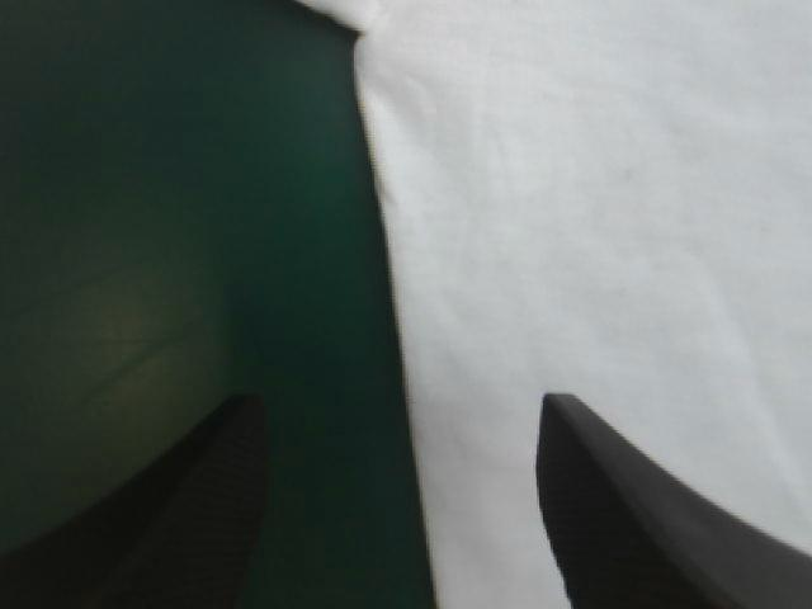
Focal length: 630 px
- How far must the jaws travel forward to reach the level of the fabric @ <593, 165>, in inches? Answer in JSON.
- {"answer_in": 1.8}
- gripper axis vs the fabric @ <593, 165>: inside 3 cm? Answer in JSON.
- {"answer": false}
